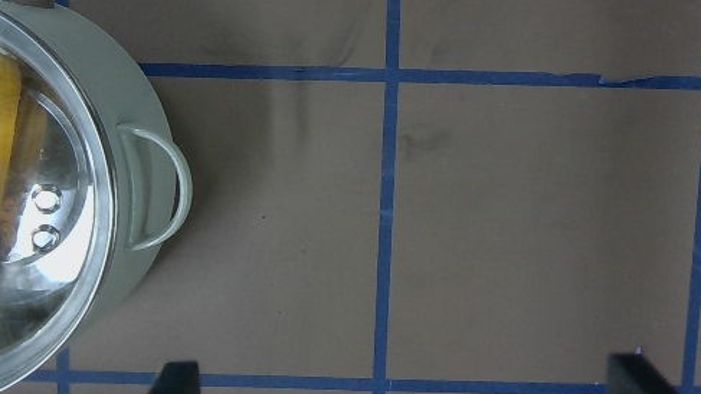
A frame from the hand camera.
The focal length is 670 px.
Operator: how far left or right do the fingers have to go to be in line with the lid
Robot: Should be 9 inches left.
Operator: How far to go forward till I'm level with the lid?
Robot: I'd say 10 inches.
